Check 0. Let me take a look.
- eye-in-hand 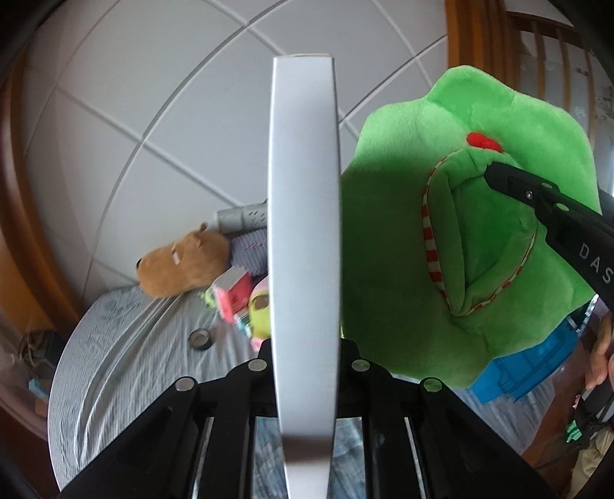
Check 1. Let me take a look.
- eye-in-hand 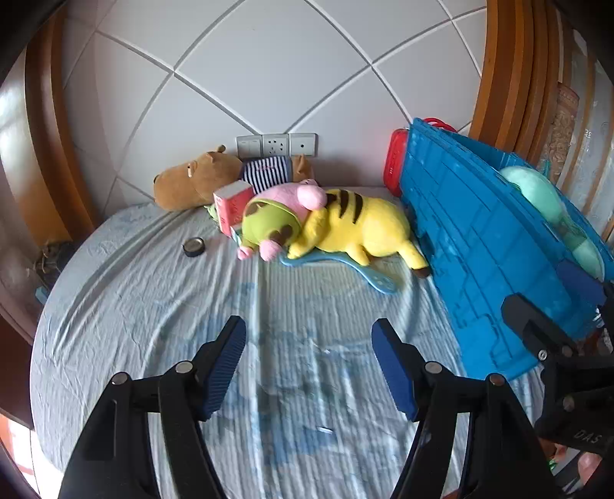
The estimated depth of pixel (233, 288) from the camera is 46.1 cm.
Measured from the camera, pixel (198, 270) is 48.9 cm away.
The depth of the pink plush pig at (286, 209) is 43.5 cm.
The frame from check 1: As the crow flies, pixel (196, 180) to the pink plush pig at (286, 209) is 31.3 cm.
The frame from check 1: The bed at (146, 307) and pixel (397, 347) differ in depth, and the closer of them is pixel (397, 347).
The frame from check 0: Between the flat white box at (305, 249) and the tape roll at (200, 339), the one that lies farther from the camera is the tape roll.
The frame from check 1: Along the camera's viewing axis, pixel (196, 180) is 56.5 cm out.
